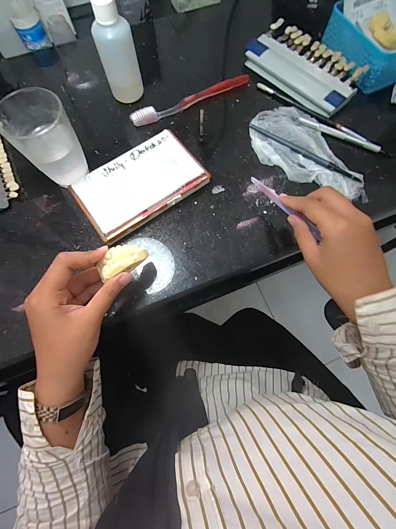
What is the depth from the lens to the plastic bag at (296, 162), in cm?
34.2
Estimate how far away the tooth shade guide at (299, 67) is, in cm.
38.0
